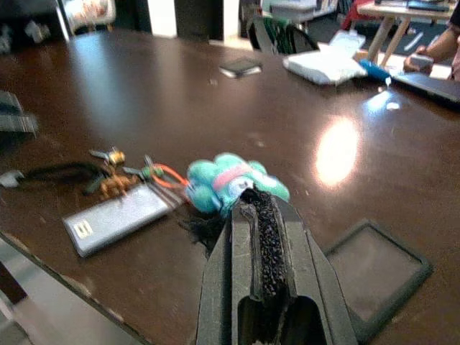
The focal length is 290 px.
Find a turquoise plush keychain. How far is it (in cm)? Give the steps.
Pixel: (219, 181)
Endpoints: (187, 195), (267, 173)
Span in pixels = √((267 - 187)² + (195 - 173)²) = 83 px
Real span ≈ 7.6 cm
Depth = focal length × real span / span in pixels = 290 × 7.6 / 83 = 26.6 cm
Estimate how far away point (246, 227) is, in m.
0.084
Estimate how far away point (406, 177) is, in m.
0.323
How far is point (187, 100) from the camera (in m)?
0.496
